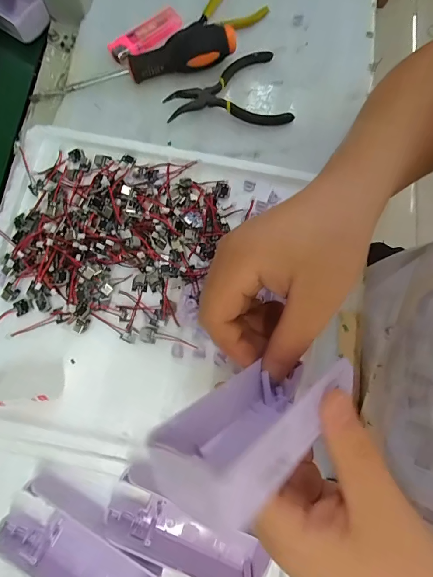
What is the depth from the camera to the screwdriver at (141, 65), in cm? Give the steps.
Opposite edges: (34, 102), (233, 23)
Actual span across the view ≈ 20.4 cm
Apparent span = sqrt((233 - 34)^2 + (102 - 23)^2) = 214 px
Focal length ≈ 330 px
Depth = focal length * actual span / apparent span = 330 * 20.4 / 214 = 31.5 cm
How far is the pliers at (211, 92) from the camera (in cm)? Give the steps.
Opposite edges: (165, 98), (269, 61)
Actual span across the view ≈ 10.7 cm
Apparent span = sqrt((269 - 165)^2 + (98 - 61)^2) = 110 px
Depth = focal length * actual span / apparent span = 330 * 10.7 / 110 = 32.1 cm
